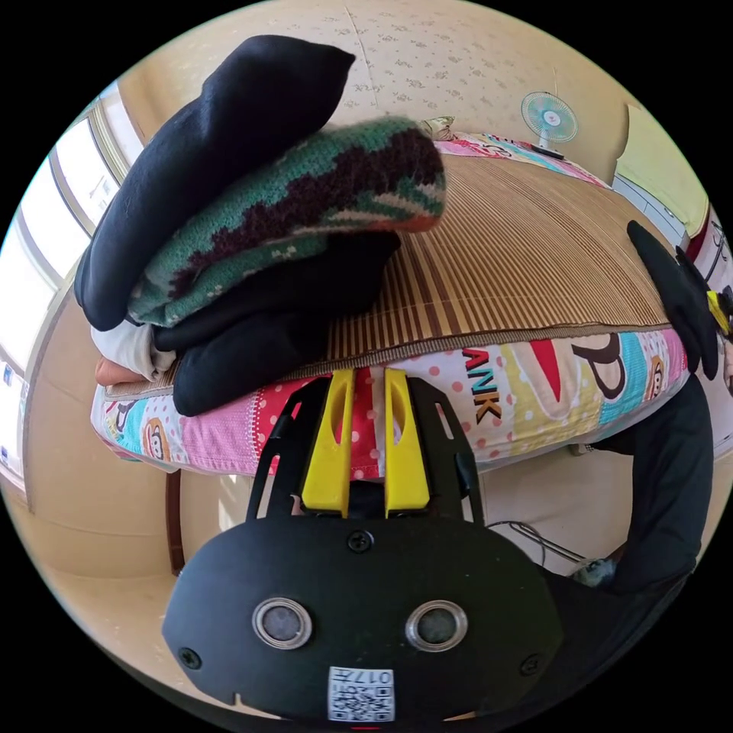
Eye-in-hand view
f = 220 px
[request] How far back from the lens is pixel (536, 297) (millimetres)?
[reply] 230 millimetres
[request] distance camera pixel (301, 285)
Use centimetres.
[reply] 20.3 centimetres
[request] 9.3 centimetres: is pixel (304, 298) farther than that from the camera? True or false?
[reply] True
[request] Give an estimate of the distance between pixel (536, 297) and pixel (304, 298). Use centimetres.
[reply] 29.7 centimetres
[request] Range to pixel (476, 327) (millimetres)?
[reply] 222 millimetres
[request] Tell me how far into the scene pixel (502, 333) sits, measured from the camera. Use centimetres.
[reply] 21.5 centimetres
